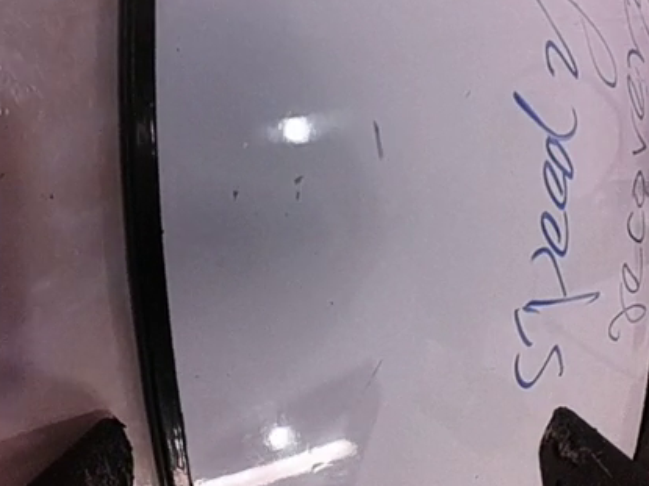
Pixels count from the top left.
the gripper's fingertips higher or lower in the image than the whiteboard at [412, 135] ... lower
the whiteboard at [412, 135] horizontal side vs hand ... right
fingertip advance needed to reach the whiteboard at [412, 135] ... 3 inches
